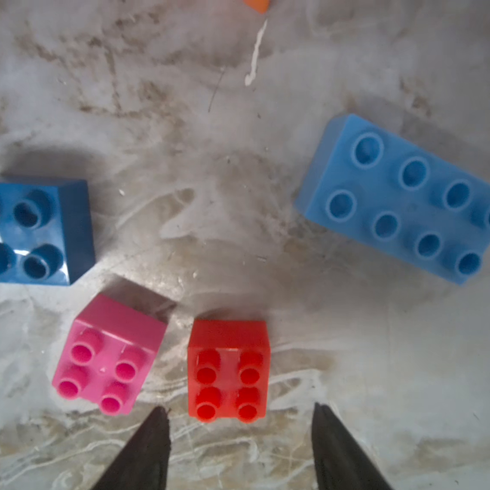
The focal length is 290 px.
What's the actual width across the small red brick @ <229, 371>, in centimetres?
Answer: 3.1
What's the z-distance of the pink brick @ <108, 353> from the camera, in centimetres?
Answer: 10.8
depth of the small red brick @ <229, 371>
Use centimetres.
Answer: 11.2
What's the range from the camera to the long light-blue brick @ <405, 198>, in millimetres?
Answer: 94
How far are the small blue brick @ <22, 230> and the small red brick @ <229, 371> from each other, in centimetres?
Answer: 8.4
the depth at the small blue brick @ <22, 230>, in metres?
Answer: 0.093
